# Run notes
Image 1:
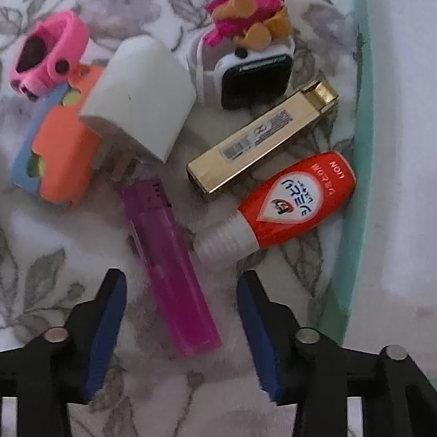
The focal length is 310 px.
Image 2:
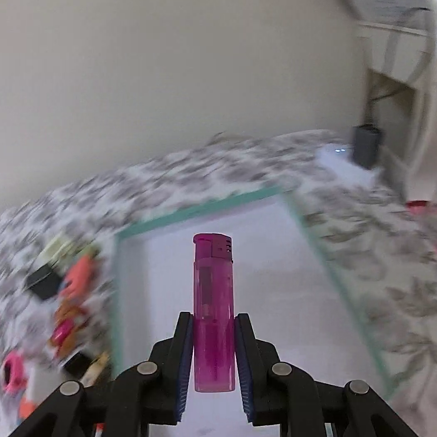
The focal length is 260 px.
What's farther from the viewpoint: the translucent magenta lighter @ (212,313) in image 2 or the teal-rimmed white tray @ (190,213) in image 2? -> the teal-rimmed white tray
